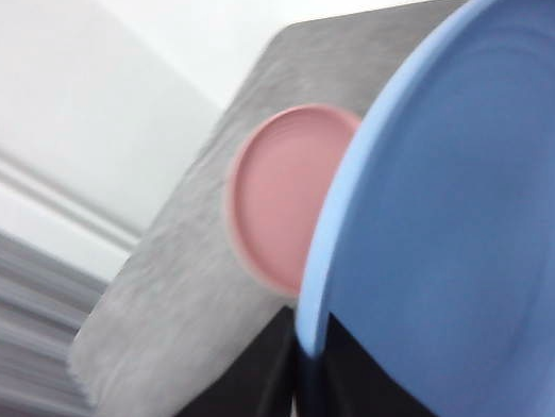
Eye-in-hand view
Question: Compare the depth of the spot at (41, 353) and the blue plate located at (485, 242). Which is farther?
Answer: The spot at (41, 353)

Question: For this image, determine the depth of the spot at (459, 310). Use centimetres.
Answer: 16.3 cm

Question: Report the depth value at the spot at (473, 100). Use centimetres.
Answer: 14.1 cm

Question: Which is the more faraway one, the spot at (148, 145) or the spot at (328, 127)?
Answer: The spot at (148, 145)

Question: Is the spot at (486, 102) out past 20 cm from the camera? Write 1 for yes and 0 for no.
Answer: 0

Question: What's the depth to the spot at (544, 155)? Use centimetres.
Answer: 16.6 cm

